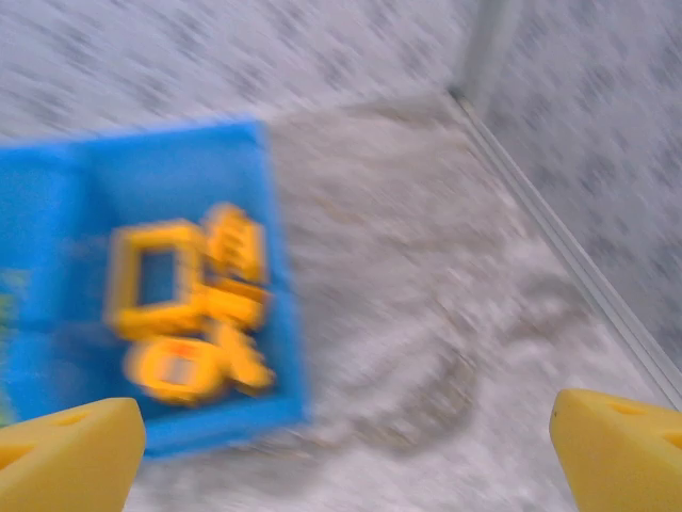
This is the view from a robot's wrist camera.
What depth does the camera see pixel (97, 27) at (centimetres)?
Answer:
42.9
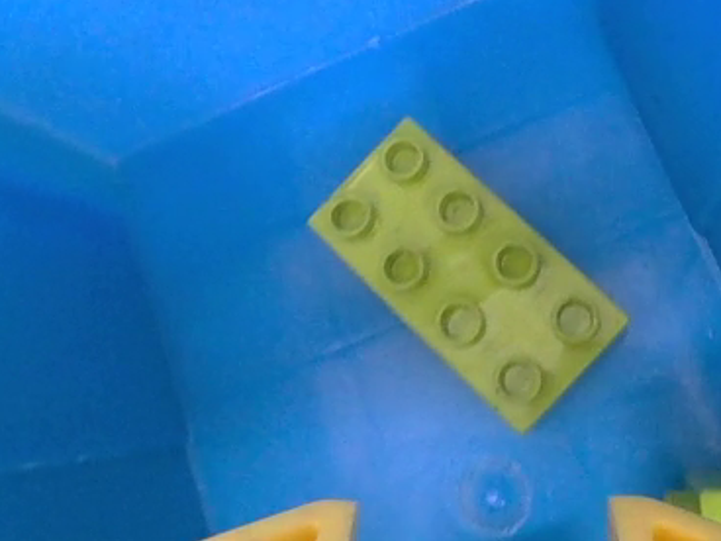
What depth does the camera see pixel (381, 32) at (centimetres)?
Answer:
18.2
